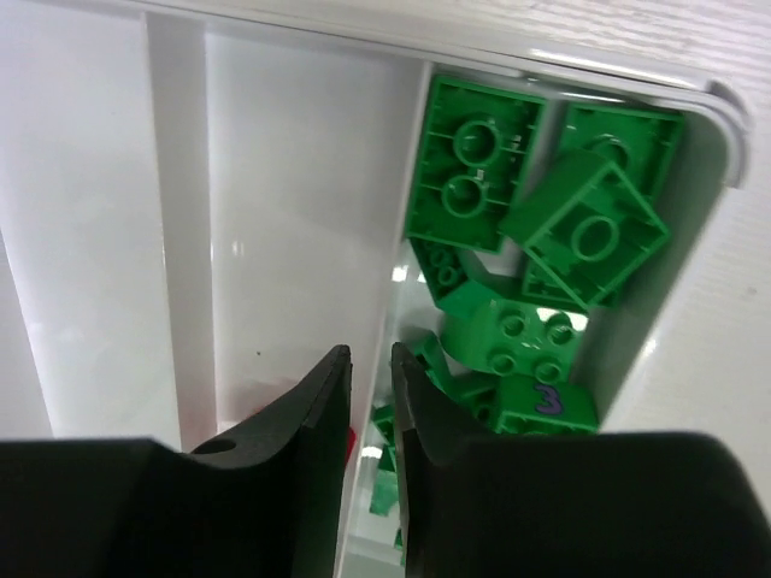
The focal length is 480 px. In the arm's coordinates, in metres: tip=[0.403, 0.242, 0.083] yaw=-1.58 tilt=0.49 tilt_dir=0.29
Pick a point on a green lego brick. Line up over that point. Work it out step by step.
Green lego brick: pixel (477, 139)
Going straight down, the gripper lands at: (391, 298)
Offset right in the picture ≈ 0.029 m
Offset up in the picture ≈ 0.062 m
Picture right, in the arm's axes = (cos(yaw), sin(yaw)) = (cos(-1.58), sin(-1.58)) = (-0.009, -1.000)
Picture up, in the arm's axes = (-sin(yaw), cos(yaw)) = (1.000, -0.009)
Move = offset right · picture right + offset up · picture up = 0.029 · (-0.009, -1.000) + 0.062 · (1.000, -0.009) = (0.062, -0.030) m
New position = tip + move = (0.403, 0.242) + (0.062, -0.030) = (0.465, 0.212) m
Length of the move = √(0.062² + (-0.030)²) = 0.069 m
Lined up before moving (within 0.02 m)? 0.069 ≥ 0.02, so no
